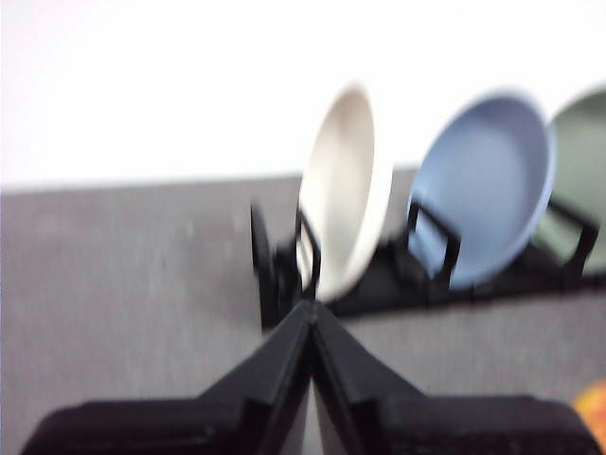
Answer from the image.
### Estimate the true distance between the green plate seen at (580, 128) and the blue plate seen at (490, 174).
154 millimeters

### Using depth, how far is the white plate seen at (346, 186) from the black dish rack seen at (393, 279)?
109 millimeters

